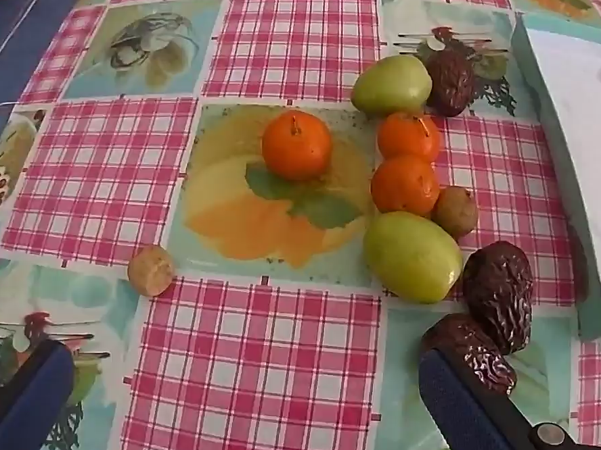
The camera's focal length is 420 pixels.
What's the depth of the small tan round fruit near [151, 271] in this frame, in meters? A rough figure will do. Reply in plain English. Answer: The z-distance from the camera to the small tan round fruit near [151, 271] is 0.21 m.
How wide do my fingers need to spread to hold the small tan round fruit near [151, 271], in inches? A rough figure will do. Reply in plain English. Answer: Side to side, the width of the small tan round fruit near [151, 271] is about 1 in.
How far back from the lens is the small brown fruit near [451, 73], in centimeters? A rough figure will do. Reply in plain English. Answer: The camera sees the small brown fruit near [451, 73] at a depth of 22 cm.
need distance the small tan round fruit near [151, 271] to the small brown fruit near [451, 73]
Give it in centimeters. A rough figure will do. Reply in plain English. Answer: A string stretched from the small tan round fruit near [151, 271] to the small brown fruit near [451, 73] would measure 21 cm.
